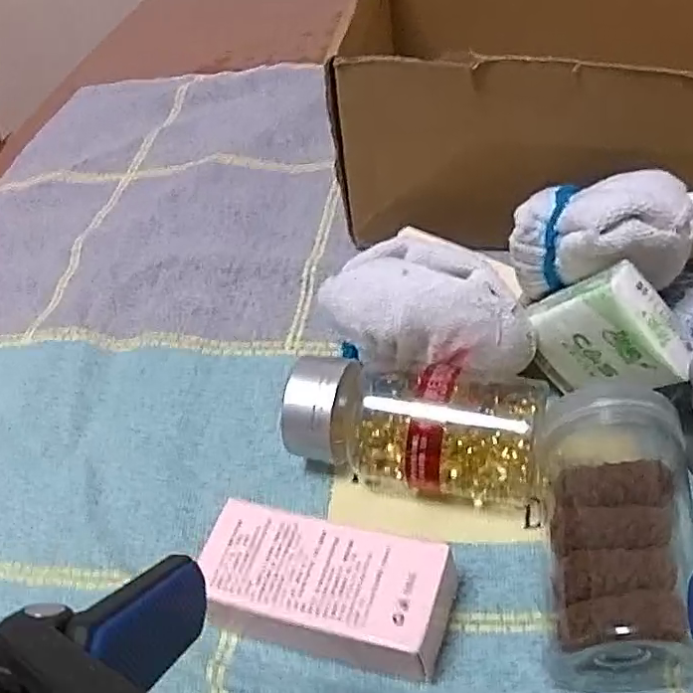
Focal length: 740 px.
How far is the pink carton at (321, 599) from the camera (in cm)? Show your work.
Real size ≈ 4.3 cm
Endpoints: (310, 654), (337, 525)
Size in the image = √((337 - 310)² + (654 - 525)²) = 132 px
Depth = focal length · real size / size in the image = 740 · 4.3 / 132 = 24.1 cm
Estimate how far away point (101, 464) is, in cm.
28.6
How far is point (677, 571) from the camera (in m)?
0.22
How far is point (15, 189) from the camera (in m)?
0.44
